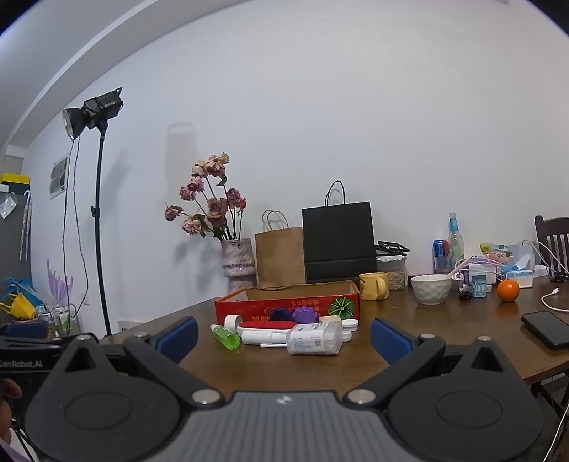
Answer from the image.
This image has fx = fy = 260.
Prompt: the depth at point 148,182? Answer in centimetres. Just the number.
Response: 126.5

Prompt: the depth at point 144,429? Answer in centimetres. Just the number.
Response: 4.0

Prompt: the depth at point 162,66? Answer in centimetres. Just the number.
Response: 124.6

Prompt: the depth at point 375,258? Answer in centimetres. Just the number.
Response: 88.4

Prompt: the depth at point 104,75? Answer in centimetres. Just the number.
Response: 141.7

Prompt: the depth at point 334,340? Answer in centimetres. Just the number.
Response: 39.6

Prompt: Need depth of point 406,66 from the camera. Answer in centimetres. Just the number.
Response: 89.8

